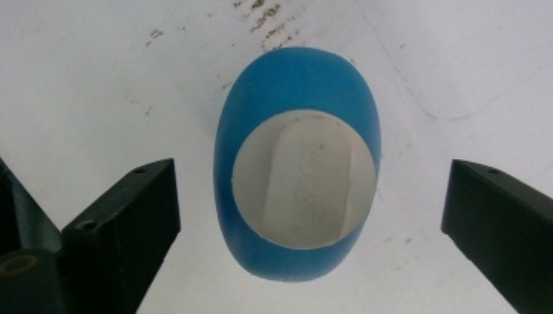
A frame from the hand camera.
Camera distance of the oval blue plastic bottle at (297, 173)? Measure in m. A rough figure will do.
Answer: 0.07 metres
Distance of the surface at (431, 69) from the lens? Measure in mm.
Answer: 252 millimetres
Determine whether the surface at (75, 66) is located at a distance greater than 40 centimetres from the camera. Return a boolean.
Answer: False
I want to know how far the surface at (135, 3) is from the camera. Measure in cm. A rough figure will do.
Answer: 25 centimetres
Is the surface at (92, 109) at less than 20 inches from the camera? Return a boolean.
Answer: True
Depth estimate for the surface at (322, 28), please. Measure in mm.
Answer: 248 millimetres
